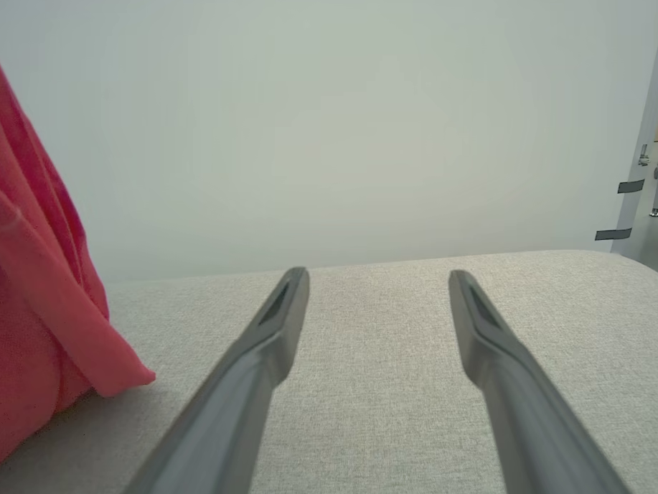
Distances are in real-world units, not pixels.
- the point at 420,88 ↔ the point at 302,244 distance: 34.9 cm
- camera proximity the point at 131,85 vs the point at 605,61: the point at 605,61
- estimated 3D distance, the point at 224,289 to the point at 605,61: 65.5 cm
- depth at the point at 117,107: 61.2 cm
